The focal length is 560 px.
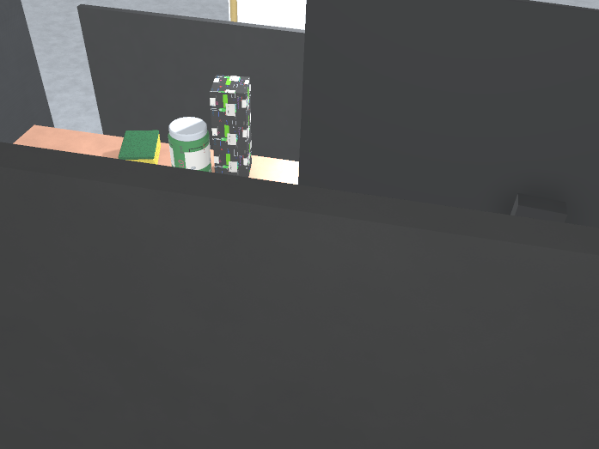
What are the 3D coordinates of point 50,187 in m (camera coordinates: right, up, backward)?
(-0.120, 0.018, -0.274)

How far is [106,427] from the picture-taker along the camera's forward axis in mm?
412

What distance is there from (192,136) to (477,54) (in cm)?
61.4

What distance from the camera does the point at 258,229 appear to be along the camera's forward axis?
0.872 ft

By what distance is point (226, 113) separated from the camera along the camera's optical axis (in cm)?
104.5

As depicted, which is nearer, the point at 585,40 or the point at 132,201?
the point at 132,201

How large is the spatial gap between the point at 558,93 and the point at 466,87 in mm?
94

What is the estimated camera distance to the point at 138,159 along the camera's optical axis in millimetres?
1130

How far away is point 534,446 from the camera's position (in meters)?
0.332

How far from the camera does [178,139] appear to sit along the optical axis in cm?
106.4

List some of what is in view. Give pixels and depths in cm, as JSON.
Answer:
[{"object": "sponge", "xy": [141, 146], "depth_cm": 115.8}, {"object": "box", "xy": [231, 124], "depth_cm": 105.9}, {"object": "monitor", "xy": [479, 102], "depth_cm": 61.4}, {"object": "jar", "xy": [190, 144], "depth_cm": 106.7}]

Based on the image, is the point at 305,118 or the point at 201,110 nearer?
the point at 305,118

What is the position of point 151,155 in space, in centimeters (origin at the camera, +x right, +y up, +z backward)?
(-29.5, 13.7, -113.2)

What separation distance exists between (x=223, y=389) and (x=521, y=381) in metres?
0.176

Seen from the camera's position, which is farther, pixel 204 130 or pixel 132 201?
pixel 204 130

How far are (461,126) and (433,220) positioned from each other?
419 mm

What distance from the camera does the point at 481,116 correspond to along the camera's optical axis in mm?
623

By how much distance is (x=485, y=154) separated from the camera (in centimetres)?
65.1
